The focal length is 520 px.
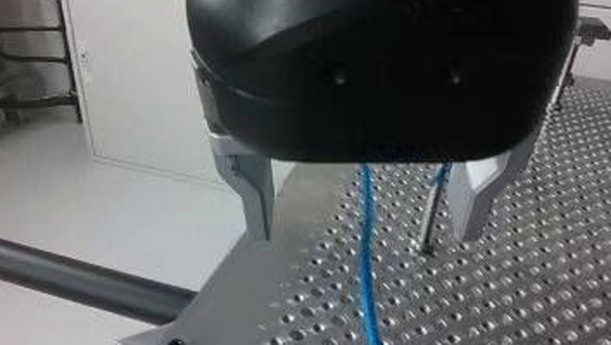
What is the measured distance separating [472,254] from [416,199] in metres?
0.080

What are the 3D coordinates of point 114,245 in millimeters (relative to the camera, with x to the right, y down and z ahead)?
(-529, 204, 1471)

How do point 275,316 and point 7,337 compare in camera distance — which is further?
point 7,337

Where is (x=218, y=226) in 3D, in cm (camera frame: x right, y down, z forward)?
(-26.0, 16.3, 156.9)

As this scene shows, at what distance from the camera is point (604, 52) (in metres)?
1.166

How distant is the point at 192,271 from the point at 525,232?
110.5cm

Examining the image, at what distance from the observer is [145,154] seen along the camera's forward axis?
5.810ft

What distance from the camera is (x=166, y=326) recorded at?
333 millimetres

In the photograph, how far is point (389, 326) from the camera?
0.322m

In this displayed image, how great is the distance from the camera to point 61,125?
2081mm

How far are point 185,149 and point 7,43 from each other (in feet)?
2.655

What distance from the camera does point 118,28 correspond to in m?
1.571

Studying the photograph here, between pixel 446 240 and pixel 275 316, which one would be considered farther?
pixel 446 240

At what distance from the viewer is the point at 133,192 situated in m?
1.701

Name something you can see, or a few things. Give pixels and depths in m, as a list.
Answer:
- thin post (428, 221): 0.383 m

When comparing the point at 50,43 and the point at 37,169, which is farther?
the point at 50,43

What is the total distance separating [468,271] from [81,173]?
5.444ft

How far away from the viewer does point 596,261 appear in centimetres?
39.6
